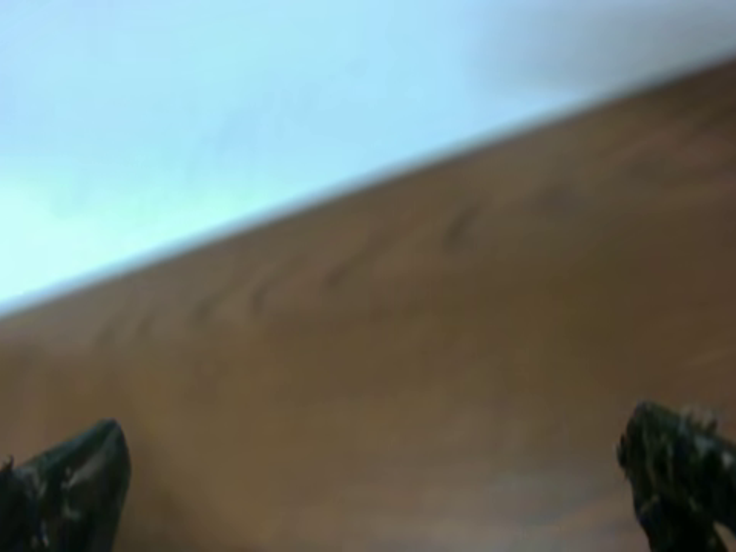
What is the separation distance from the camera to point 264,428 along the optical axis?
1.705 ft

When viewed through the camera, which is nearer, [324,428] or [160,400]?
[324,428]

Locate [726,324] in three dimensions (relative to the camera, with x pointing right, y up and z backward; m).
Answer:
(0.248, -0.034, -0.346)

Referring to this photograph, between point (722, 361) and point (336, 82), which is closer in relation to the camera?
point (722, 361)

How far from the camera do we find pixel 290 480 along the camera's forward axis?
487 mm

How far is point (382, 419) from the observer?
1.495 feet

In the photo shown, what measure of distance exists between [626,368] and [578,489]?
9.5 cm

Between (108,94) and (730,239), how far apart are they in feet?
1.62

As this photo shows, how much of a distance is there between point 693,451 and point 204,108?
434 mm

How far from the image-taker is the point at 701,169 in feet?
1.25

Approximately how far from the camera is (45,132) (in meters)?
0.44

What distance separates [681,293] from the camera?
0.36 metres

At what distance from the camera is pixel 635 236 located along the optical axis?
390mm

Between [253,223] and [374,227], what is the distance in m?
0.18

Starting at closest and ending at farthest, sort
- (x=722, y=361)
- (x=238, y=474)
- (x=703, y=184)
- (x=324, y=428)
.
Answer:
(x=722, y=361)
(x=703, y=184)
(x=324, y=428)
(x=238, y=474)

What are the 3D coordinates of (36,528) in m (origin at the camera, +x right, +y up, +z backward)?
(-0.049, -0.038, -0.073)

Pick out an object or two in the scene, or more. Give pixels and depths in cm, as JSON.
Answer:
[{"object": "counter", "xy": [489, 338], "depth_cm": 42.7}]

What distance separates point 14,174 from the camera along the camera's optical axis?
0.50 m
